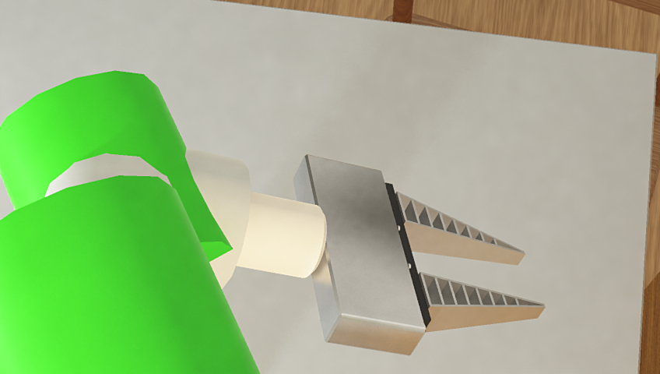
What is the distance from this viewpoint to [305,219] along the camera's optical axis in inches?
28.83

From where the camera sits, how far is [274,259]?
72.8 centimetres

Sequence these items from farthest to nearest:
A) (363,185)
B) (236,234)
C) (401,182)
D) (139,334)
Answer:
1. (401,182)
2. (363,185)
3. (236,234)
4. (139,334)

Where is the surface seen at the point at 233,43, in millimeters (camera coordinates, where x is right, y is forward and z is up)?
(-98, 1260, 146)

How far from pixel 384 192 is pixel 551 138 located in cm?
45.8

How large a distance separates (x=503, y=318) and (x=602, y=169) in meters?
0.469

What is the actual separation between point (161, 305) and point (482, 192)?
0.744 metres

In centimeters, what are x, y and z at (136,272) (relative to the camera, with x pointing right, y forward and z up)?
(-7.7, 49.2, -3.4)

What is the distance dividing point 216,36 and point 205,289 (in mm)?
781

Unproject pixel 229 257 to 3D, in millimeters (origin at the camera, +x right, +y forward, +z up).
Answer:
(-57, 699, -40)

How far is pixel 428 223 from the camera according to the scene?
0.801 m

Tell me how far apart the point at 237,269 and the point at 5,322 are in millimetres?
688

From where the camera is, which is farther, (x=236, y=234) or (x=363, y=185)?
(x=363, y=185)

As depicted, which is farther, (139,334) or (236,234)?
(236,234)

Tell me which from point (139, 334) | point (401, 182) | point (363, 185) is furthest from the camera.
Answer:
point (401, 182)

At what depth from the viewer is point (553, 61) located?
1248 mm

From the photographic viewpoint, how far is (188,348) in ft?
1.589

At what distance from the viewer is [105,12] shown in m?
1.274

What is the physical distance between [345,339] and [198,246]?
19.5cm

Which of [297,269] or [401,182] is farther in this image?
[401,182]

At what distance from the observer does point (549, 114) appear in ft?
4.028

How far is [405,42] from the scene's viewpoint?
125.8 cm

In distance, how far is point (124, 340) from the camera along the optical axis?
47.7 centimetres
